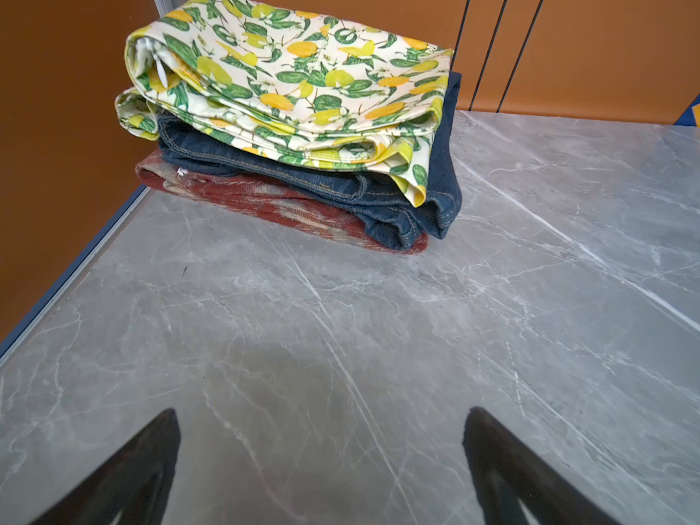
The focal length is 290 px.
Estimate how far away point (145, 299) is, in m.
0.218
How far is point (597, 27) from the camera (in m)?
0.316
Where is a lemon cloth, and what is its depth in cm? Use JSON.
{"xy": [321, 92], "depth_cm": 21.0}
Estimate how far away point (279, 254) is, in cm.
23.8
